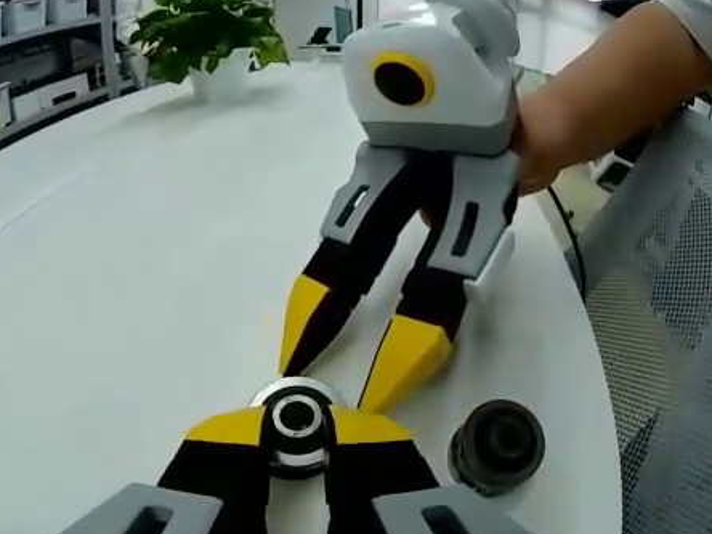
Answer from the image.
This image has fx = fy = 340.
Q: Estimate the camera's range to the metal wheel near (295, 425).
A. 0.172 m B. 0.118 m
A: B
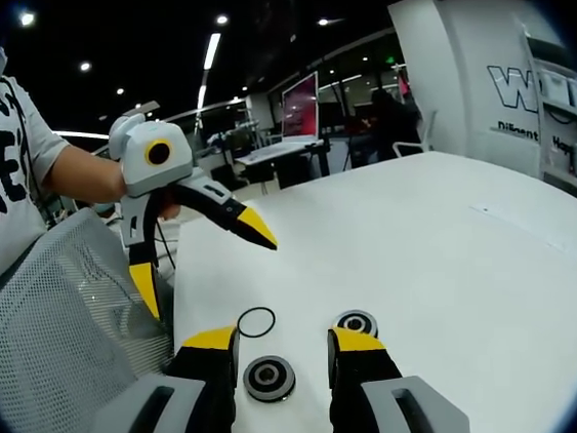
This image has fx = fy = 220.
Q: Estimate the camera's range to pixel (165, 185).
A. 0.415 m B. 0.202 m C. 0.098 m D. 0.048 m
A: B
